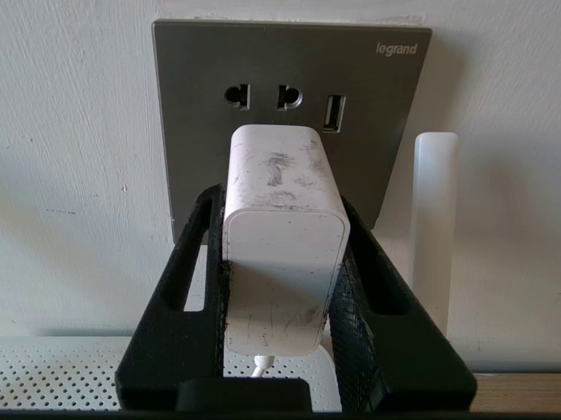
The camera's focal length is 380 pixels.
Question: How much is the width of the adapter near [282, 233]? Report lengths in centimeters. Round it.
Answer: 3

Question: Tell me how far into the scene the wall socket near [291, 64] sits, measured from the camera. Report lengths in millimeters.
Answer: 127

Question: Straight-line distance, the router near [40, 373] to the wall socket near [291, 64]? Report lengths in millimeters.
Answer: 188

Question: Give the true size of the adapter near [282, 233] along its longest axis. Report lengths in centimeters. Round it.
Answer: 7

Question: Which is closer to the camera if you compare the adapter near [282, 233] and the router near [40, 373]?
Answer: adapter

